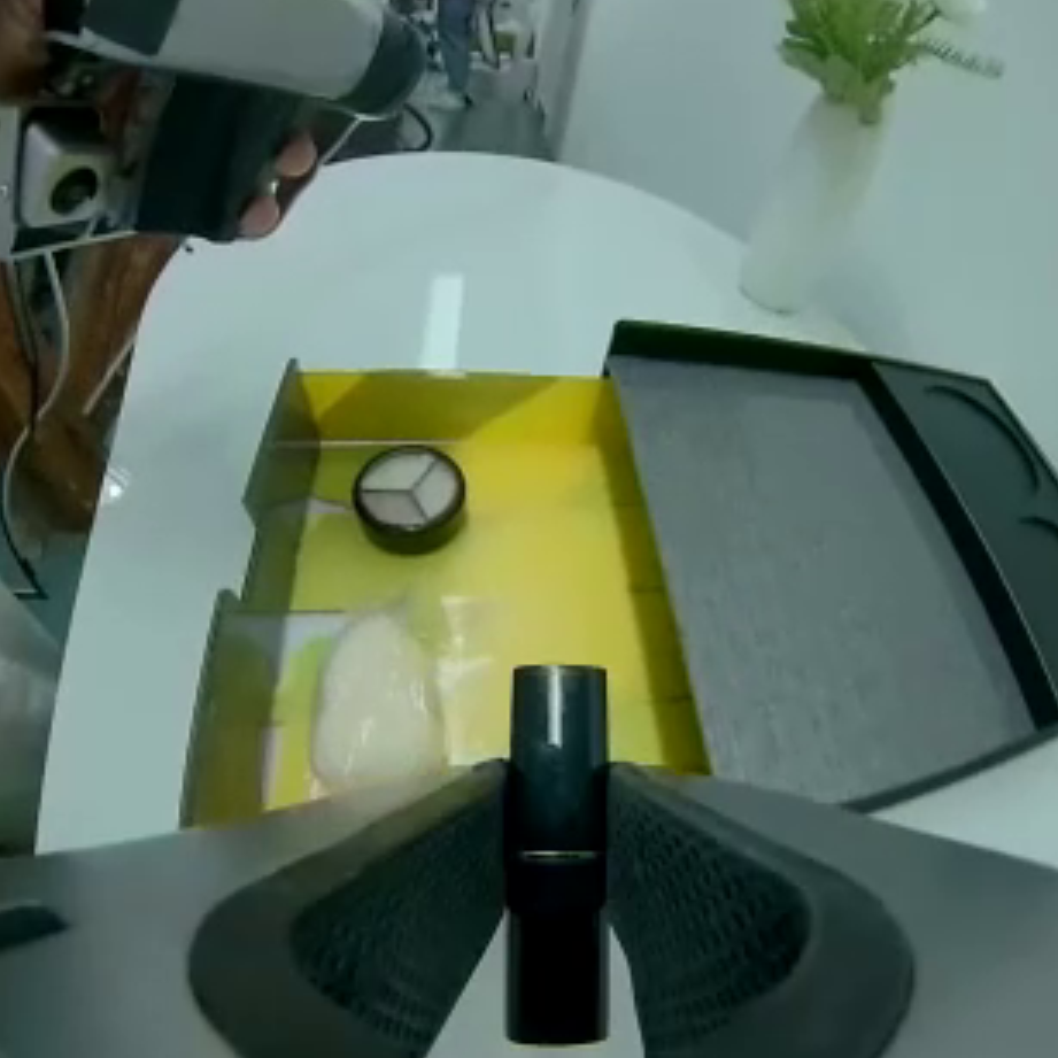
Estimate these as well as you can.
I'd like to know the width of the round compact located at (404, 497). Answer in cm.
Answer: 4.8 centimeters
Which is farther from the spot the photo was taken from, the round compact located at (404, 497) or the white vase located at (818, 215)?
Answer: the white vase
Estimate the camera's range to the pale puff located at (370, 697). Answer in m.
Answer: 0.143 meters
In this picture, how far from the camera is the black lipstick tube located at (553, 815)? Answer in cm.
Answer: 10.6 centimeters
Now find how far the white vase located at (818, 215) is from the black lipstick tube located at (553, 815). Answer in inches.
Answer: 16.9 inches
